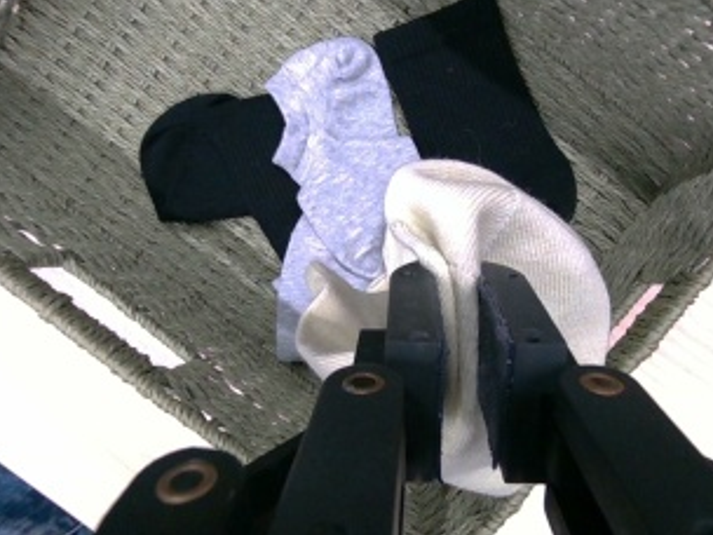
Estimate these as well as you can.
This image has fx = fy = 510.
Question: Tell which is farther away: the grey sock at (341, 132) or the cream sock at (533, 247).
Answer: the grey sock

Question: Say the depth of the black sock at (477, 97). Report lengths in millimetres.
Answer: 291 millimetres

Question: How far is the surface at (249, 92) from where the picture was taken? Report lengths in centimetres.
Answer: 31.6 centimetres

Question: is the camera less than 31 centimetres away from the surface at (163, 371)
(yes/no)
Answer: yes

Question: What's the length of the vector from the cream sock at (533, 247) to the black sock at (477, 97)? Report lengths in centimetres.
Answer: 19.1 centimetres

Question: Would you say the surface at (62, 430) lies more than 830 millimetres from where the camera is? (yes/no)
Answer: no

